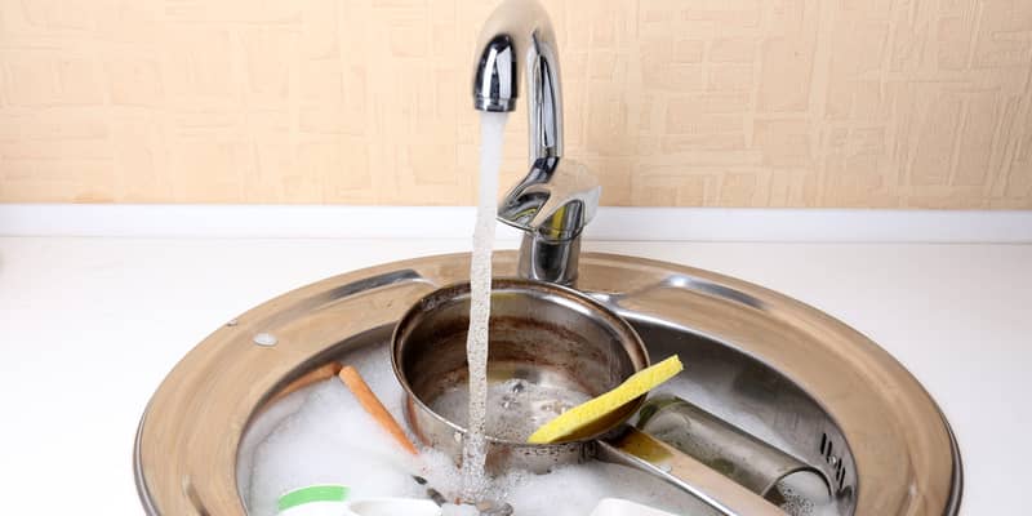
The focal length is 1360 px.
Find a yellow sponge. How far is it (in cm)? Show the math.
Position in the image: (606, 403)
Edge pixels: (529, 443), (680, 361)
Apparent size = √((680 − 529)² + (443 − 361)²) = 172 px
Physical size ≈ 9.5 cm
Depth = focal length × physical size / apparent size = 1360 × 9.5 / 172 = 75.1 cm
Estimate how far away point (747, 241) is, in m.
0.955
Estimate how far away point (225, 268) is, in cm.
90.8
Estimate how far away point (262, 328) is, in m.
0.836
